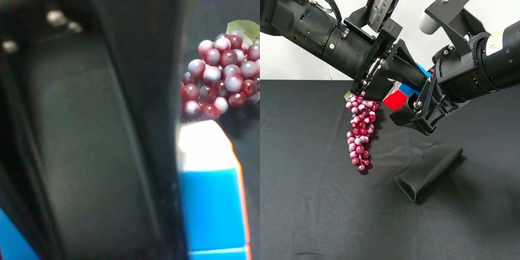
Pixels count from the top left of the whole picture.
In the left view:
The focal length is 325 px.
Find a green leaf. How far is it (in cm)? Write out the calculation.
Position in the image: (250, 32)
Edges: (244, 41), (253, 22)
Size in pixels = √((253 - 244)² + (41 - 22)²) = 21 px
Actual size ≈ 2.4 cm
Depth = focal length × actual size / size in pixels = 325 × 2.4 / 21 = 37.1 cm
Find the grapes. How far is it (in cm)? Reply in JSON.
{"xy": [230, 78], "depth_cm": 32.8}
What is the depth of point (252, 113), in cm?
37.7
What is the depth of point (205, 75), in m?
0.34
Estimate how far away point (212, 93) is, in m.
0.34
